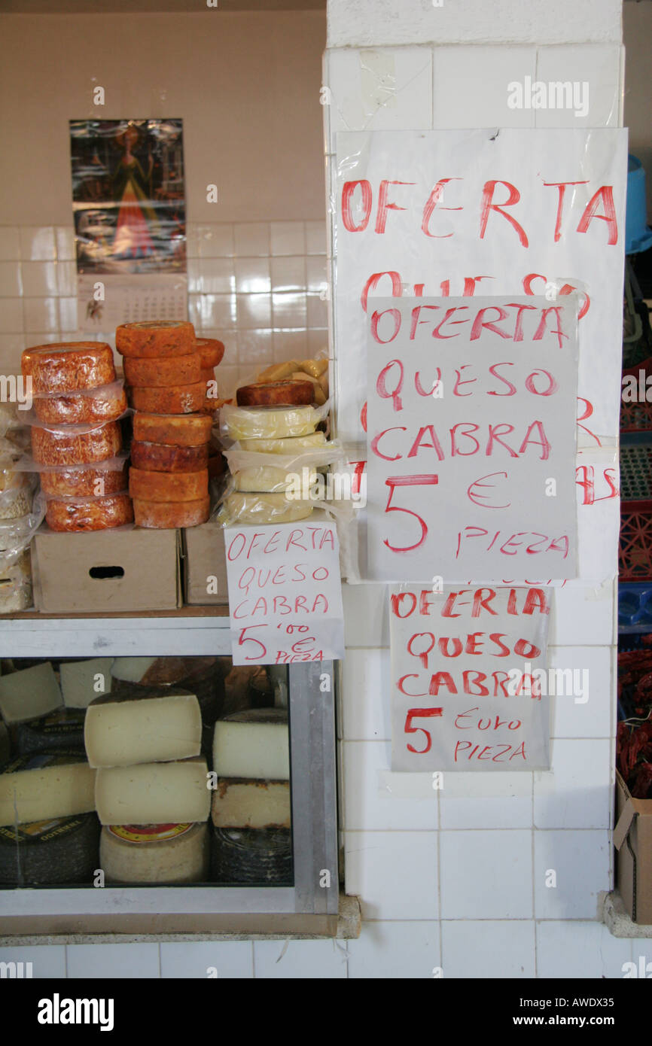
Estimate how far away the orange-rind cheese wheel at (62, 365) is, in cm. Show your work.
Opposite edges: (21, 371), (114, 363)
Physical size ≈ 17.0 cm
Size in the image = √((114 - 21)² + (371 - 363)²) = 93 px
Focal length ≈ 850 px
Depth = focal length × physical size / size in the image = 850 × 17.0 / 93 = 155.4 cm
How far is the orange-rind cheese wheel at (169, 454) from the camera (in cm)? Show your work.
Opposite edges: (130, 455), (208, 460)
Physical size ≈ 14.6 cm
Size in the image = √((208 - 130)² + (460 - 455)²) = 78 px
Depth = focal length × physical size / size in the image = 850 × 14.6 / 78 = 159.1 cm
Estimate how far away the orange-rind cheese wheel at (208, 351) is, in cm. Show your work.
Opposite edges: (207, 338), (207, 370)
Physical size ≈ 7.2 cm
Size in the image = 370 - 338 = 32 px
Depth = focal length × physical size / size in the image = 850 × 7.2 / 32 = 191.2 cm
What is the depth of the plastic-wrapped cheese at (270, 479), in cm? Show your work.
Opposite edges: (232, 479), (317, 479)
Physical size ≈ 15.2 cm
Size in the image = 317 - 232 = 85 px
Depth = focal length × physical size / size in the image = 850 × 15.2 / 85 = 152.0 cm
